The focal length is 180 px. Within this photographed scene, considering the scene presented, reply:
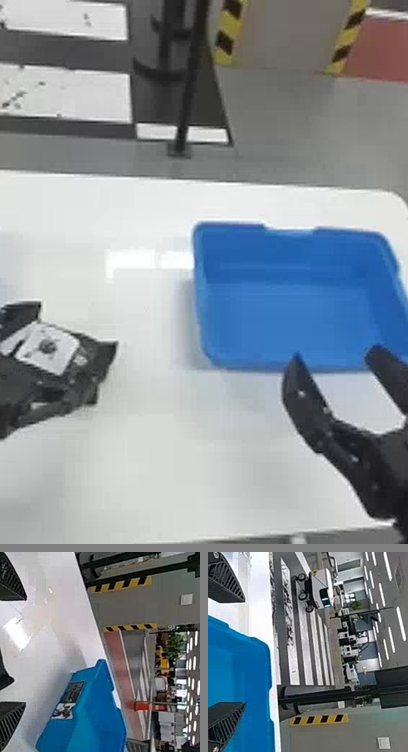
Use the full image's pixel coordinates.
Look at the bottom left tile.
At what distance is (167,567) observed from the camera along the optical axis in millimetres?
1368

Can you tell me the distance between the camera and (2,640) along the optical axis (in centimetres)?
25.3

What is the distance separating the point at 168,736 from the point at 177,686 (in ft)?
6.902

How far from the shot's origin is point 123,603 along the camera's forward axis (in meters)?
2.454

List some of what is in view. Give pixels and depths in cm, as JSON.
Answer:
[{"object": "black-and-white sticker", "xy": [70, 698], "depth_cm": 34.9}]

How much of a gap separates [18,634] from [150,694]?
7.280 m

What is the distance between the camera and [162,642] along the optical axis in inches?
341.12

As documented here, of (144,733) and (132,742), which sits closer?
(132,742)

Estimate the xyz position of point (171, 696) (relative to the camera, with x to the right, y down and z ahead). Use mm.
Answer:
(3008, 1894, 7771)

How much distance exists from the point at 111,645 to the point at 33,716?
3028mm

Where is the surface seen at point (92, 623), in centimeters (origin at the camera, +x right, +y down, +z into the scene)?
(-2.5, -8.8, 55.2)

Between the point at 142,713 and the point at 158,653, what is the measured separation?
12.029ft

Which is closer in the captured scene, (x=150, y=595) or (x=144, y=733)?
(x=150, y=595)

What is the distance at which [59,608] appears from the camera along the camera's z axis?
1.279ft

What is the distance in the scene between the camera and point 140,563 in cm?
265.1

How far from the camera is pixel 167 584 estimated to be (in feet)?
7.090

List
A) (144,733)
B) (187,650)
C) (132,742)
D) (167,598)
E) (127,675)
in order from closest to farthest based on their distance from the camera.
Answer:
(132,742)
(167,598)
(127,675)
(144,733)
(187,650)

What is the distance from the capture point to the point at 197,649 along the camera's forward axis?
8032 millimetres
